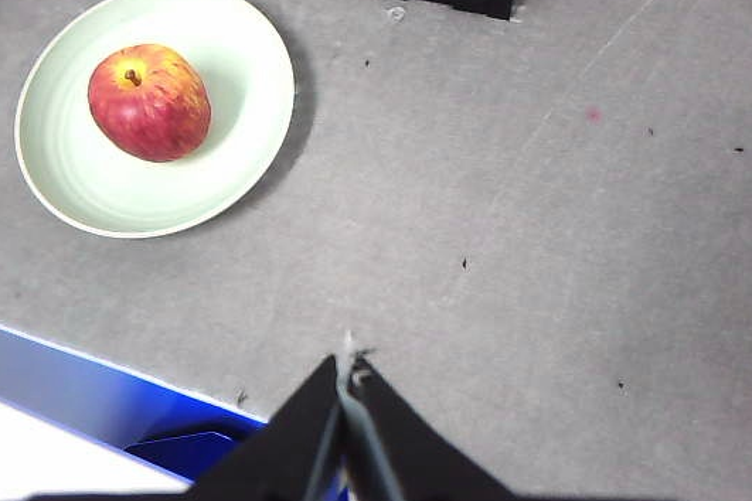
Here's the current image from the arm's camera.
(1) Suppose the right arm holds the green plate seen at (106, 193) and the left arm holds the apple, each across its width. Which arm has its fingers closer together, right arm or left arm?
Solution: Left arm
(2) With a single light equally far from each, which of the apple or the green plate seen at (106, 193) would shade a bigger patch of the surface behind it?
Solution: The green plate
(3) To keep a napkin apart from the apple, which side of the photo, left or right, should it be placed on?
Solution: Right
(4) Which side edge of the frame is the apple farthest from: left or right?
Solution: Right
